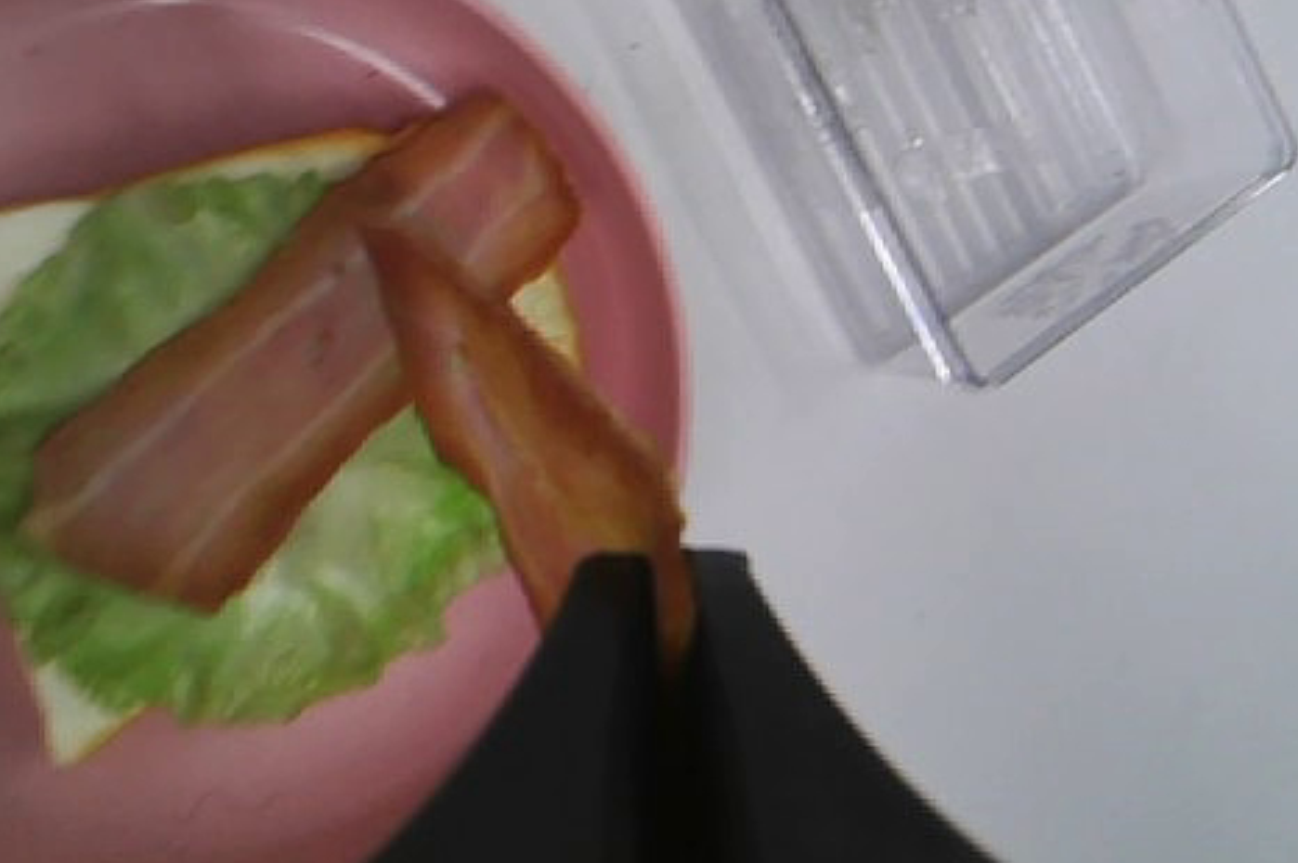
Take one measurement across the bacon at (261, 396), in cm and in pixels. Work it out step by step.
Real size ≈ 13.5 cm
Edge pixels: (89, 569), (530, 128)
Size in the image = sqrt((530 - 89)^2 + (569 - 128)^2) = 624 px
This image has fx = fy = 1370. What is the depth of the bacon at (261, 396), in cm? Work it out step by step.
Depth = focal length * real size / size in the image = 1370 * 13.5 / 624 = 29.6 cm
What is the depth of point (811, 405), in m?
0.38
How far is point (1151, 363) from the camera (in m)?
0.43
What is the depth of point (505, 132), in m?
0.32
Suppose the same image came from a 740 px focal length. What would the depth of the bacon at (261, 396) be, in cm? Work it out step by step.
Depth = focal length * real size / size in the image = 740 * 13.5 / 624 = 16.0 cm
